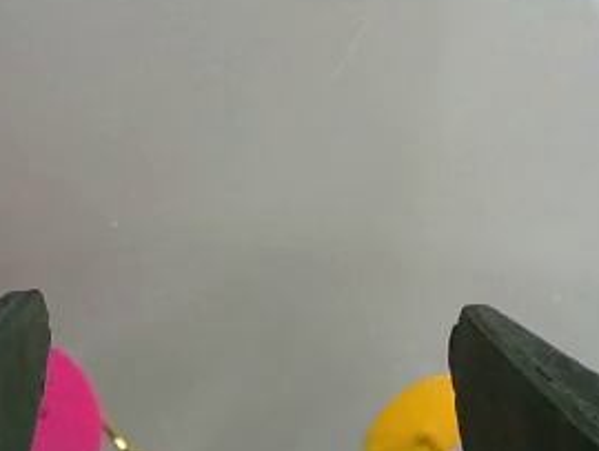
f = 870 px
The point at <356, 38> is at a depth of 54.6 cm.
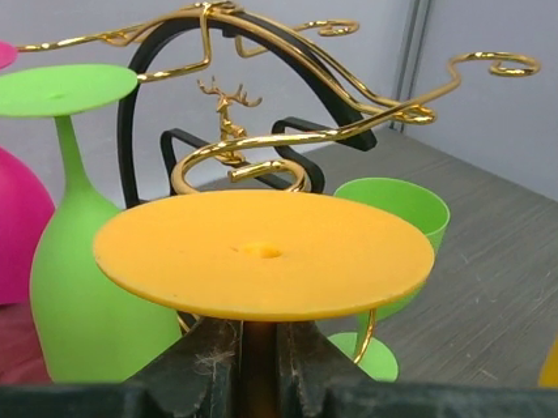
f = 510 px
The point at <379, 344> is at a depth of 47.2 cm.
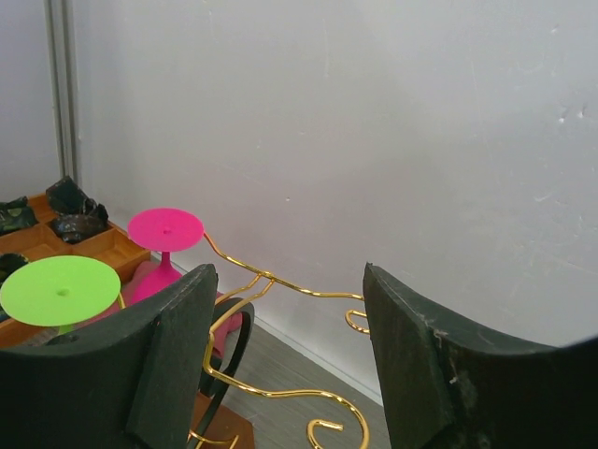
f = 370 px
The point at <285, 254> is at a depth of 58.7 cm.
